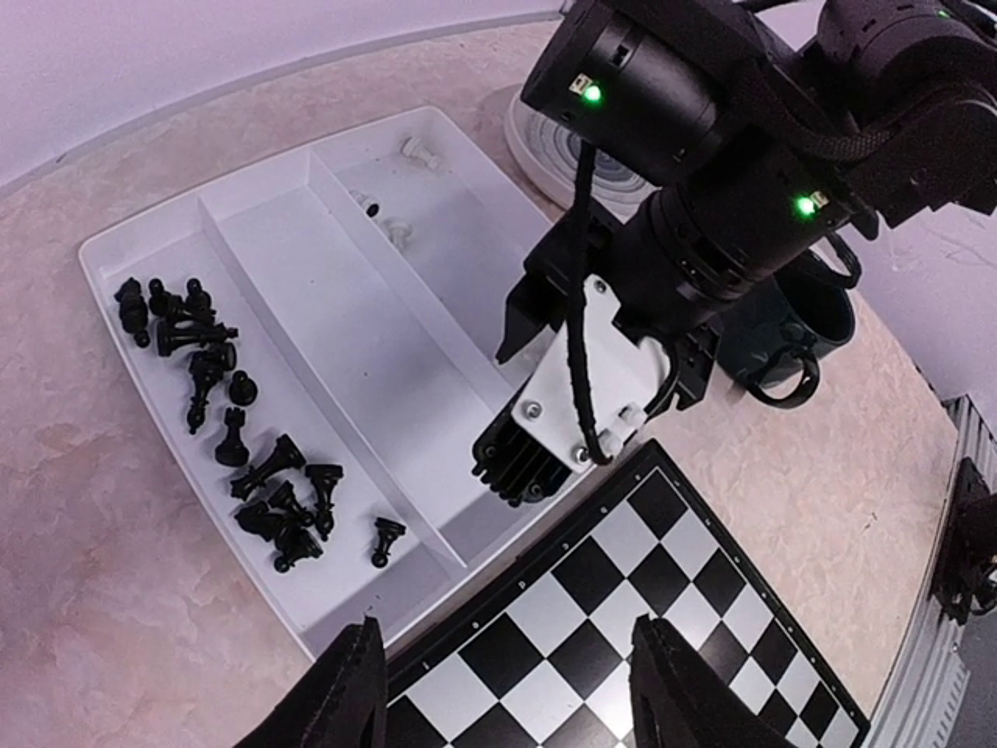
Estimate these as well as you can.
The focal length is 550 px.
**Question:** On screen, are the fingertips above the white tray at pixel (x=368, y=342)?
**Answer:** No.

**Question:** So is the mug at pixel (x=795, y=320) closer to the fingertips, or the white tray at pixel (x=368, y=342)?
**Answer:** Relative to the fingertips, the closer of the mug at pixel (x=795, y=320) and the white tray at pixel (x=368, y=342) is the white tray.

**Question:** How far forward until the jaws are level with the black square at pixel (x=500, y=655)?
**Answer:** The fingertips would draw even with the black square at pixel (x=500, y=655) after a forward move of 9.5 centimeters.

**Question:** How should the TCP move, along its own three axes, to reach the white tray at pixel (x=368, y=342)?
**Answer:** Measured from the fingertips in the gripper's own frame, the white tray at pixel (x=368, y=342) lies 7.5 centimeters to the left, 3.2 centimeters down and 22.3 centimeters forward.

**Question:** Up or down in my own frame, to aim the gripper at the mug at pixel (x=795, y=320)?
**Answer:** For pointing at the mug at pixel (x=795, y=320), the required vertical shift in the gripper frame is down.

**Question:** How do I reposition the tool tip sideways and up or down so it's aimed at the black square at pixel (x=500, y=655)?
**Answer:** The sideways and vertical offset from the gripper's axis to the black square at pixel (x=500, y=655) is 0.0 centimeters to the left and 13.9 centimeters down.

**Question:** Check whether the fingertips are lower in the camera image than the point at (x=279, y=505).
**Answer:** Yes.

